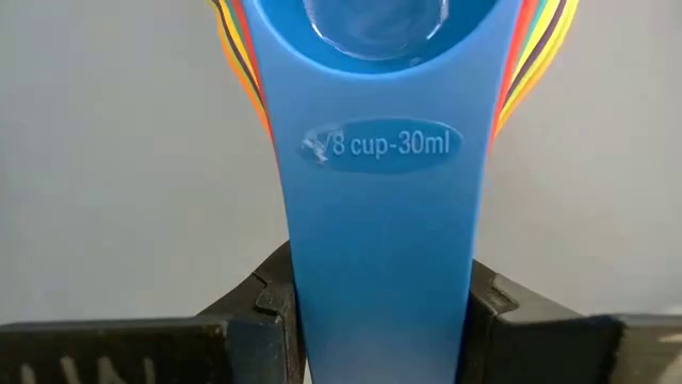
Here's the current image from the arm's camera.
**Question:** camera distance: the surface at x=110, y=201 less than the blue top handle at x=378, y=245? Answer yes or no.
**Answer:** No.

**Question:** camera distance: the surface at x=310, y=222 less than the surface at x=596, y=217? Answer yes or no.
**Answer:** Yes.

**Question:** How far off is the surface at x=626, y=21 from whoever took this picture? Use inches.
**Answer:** 10.2 in, roughly.

